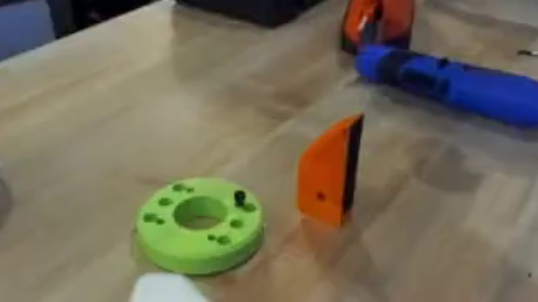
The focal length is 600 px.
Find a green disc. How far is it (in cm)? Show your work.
Location: (198, 221)
Endpoints: (136, 226), (263, 226)
Apparent size = 263 - 136 = 127 px
Physical size ≈ 8.6 cm
Depth = focal length * physical size / apparent size = 600 * 8.6 / 127 = 40.6 cm
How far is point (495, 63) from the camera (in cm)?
69.7
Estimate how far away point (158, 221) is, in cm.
42.0
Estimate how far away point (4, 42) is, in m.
1.487
